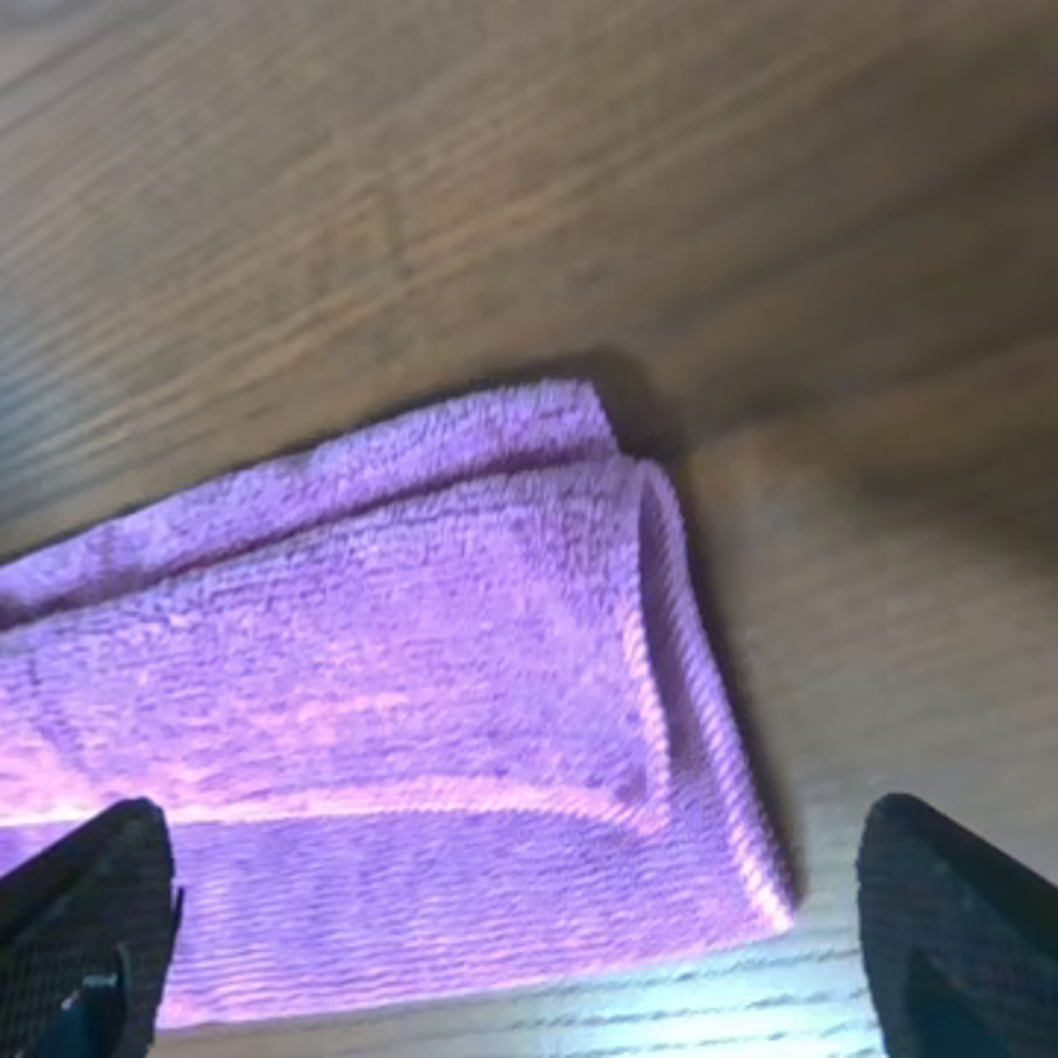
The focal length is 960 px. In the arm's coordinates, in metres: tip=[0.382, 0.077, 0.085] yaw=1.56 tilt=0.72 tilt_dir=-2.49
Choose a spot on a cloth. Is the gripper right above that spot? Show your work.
Cloth: pixel (365, 650)
Going straight down, the gripper lands at: (731, 771)
Offset right in the image ≈ -0.071 m
Offset up in the image ≈ 0.021 m
Image right, in the arm's axes = (cos(yaw), sin(yaw)) = (cos(1.56), sin(1.56)) = (0.011, 1.000)
Image up, in the arm's axes = (-sin(yaw), cos(yaw)) = (-1.000, 0.011)
Move = offset right × image right + offset up × image up = -0.071 × (0.011, 1.000) + 0.021 × (-1.000, 0.011) = (-0.022, -0.071) m
Goal = tip + move = (0.382, 0.077) + (-0.022, -0.071) = (0.360, 0.006) m
Length of the move = √((-0.022)² + (-0.071)²) = 0.074 m
Lined up (within 0.02 m)? 0.074 ≥ 0.02, so no
